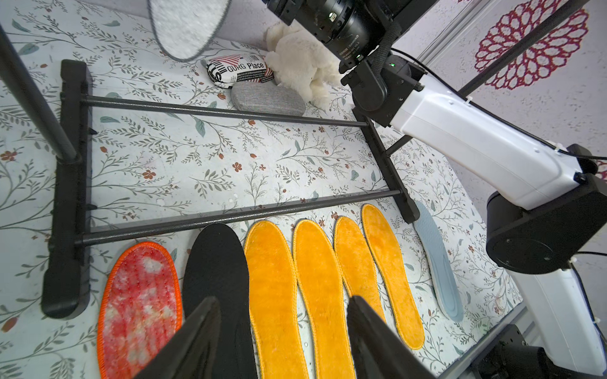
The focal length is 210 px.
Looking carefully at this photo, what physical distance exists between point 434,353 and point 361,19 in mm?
270

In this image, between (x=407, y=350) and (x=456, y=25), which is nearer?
(x=407, y=350)

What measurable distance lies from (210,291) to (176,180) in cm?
15.1

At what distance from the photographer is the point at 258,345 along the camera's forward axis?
0.825 ft

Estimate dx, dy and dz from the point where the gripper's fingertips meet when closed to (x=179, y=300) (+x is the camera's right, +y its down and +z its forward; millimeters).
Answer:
(-122, 68, 143)

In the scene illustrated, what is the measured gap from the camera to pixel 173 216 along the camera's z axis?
28.2cm

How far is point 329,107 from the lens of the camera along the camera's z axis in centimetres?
53.8

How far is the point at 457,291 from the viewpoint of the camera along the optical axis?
450 millimetres

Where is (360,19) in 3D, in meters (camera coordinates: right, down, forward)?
(0.077, -0.167, 0.224)

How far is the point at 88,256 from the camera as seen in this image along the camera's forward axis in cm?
22.5

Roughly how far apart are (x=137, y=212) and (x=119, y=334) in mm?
125

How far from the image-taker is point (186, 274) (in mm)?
251

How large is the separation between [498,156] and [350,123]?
13.09 inches

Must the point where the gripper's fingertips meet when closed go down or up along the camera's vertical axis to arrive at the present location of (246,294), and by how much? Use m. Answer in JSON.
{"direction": "down", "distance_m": 0.076}

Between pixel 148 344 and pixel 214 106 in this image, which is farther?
pixel 214 106

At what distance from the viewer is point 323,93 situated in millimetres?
480

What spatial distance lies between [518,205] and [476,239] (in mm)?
452

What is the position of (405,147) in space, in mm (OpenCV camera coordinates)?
(353, -114, 640)

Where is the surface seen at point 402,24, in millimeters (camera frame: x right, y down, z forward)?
(117, -157, 216)

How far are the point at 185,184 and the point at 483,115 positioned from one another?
37.3 cm

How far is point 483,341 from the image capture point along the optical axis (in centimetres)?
42.5

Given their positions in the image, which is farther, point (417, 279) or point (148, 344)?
point (417, 279)

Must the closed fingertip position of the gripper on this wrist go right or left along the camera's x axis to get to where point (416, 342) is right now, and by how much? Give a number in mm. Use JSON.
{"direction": "right", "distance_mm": 42}

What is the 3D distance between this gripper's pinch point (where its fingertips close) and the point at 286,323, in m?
0.211

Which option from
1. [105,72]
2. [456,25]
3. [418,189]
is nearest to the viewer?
[105,72]

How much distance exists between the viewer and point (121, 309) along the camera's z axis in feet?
0.708

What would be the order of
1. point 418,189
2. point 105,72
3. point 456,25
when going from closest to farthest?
point 105,72
point 418,189
point 456,25
